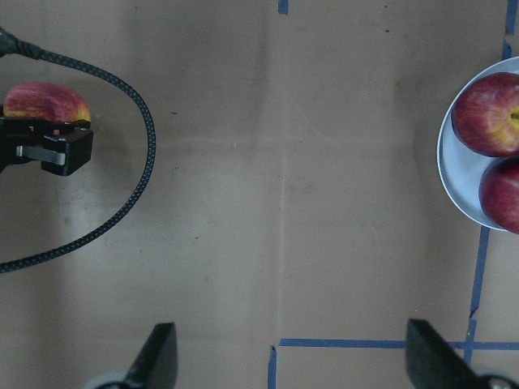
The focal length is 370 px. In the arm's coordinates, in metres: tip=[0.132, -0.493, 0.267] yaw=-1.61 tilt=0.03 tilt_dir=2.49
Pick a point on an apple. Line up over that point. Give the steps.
Apple: pixel (485, 111)
Going straight down, the gripper lands at: (277, 217)
Gap right in the picture ≈ 0.188 m
Gap up in the picture ≈ 0.108 m
Picture right, in the arm's axes = (cos(yaw), sin(yaw)) = (cos(-1.61), sin(-1.61)) = (-0.039, -0.999)
Picture up, in the arm's axes = (-sin(yaw), cos(yaw)) = (0.999, -0.039)
Move = gap right · picture right + gap up · picture up = 0.188 · (-0.039, -0.999) + 0.108 · (0.999, -0.039) = (0.101, -0.192) m
Target = tip + move = (0.132, -0.493) + (0.101, -0.192) = (0.233, -0.685) m
Distance to move = √(0.101² + (-0.192)²) = 0.217 m
Lined up before moving (within 0.02 m)? 0.217 ≥ 0.02, so no
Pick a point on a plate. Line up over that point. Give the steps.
Plate: pixel (462, 166)
Going straight down, the gripper lands at: (277, 217)
Gap right in the picture ≈ 0.202 m
Gap up in the picture ≈ 0.055 m
Picture right, in the arm's axes = (cos(yaw), sin(yaw)) = (cos(-1.61), sin(-1.61)) = (-0.039, -0.999)
Picture up, in the arm's axes = (-sin(yaw), cos(yaw)) = (0.999, -0.039)
Move = gap right · picture right + gap up · picture up = 0.202 · (-0.039, -0.999) + 0.055 · (0.999, -0.039) = (0.047, -0.204) m
Target = tip + move = (0.132, -0.493) + (0.047, -0.204) = (0.179, -0.697) m
Distance to move = √(0.047² + (-0.204)²) = 0.209 m
Lined up before moving (within 0.02 m)? 0.209 ≥ 0.02, so no
